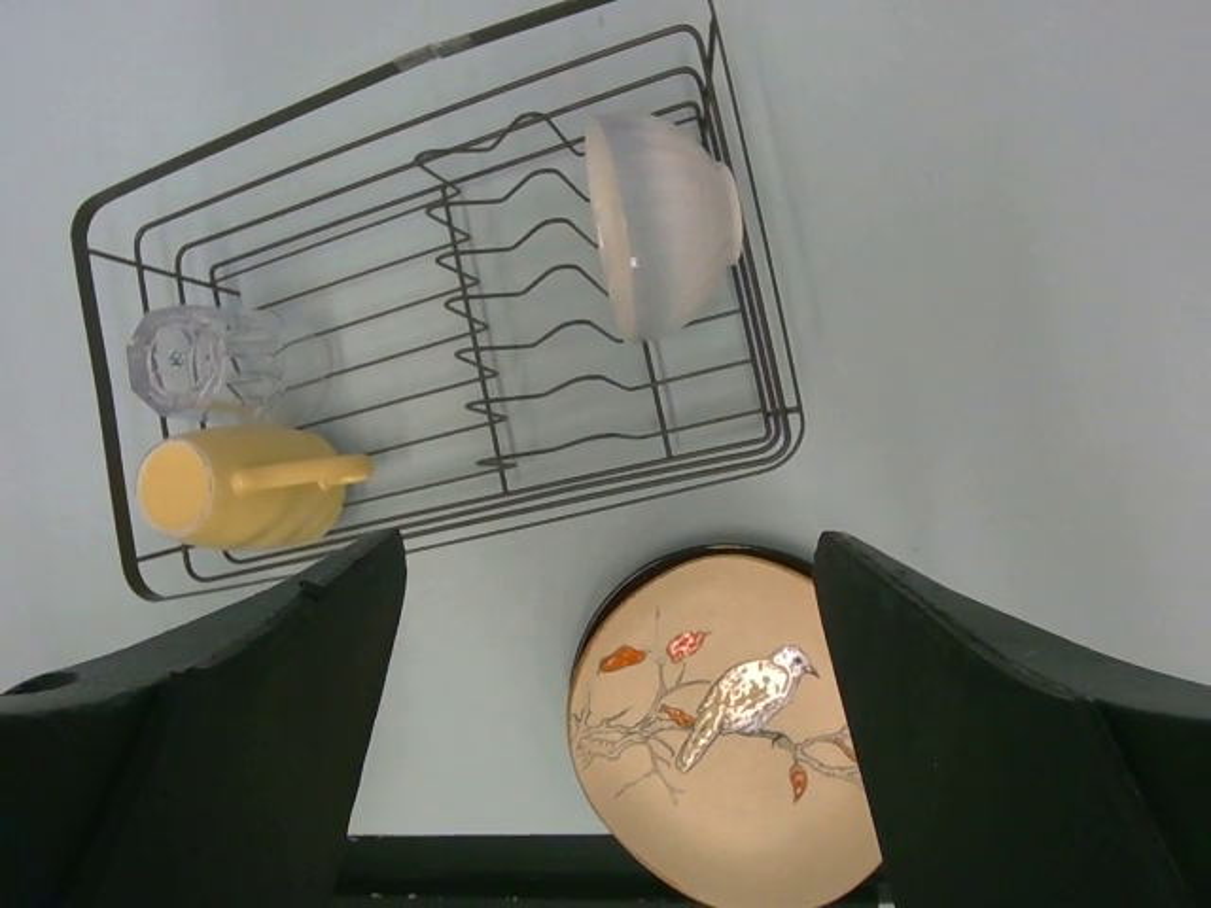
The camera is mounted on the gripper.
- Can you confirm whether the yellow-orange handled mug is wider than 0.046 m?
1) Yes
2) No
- 1
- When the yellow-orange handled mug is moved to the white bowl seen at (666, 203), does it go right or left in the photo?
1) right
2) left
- 1
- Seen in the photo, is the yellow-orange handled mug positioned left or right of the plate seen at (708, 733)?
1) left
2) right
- 1
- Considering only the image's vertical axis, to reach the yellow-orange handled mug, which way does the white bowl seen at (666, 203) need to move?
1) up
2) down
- 2
